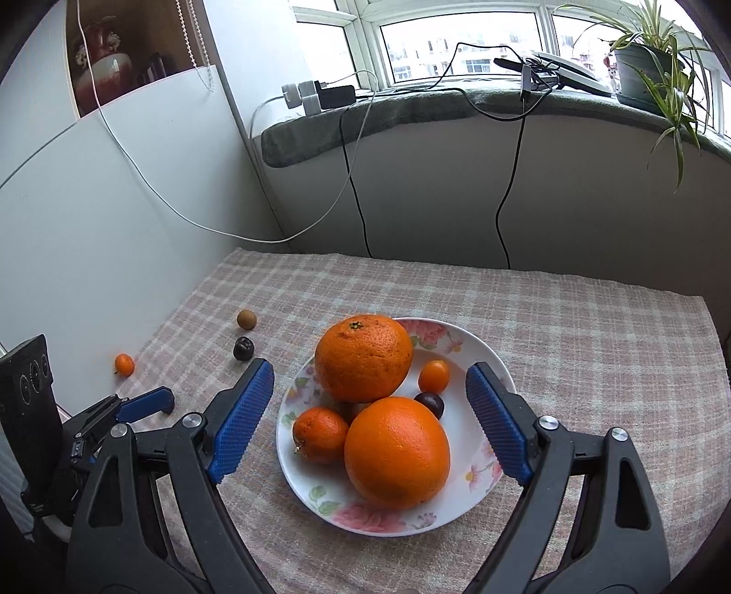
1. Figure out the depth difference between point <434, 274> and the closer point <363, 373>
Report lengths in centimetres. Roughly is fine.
16 centimetres.
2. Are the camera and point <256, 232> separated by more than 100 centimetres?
No.
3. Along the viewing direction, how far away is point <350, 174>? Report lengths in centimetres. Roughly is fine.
44 centimetres.
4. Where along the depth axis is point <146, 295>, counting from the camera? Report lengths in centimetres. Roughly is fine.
37 centimetres.
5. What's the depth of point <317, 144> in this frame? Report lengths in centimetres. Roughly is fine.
43 centimetres.
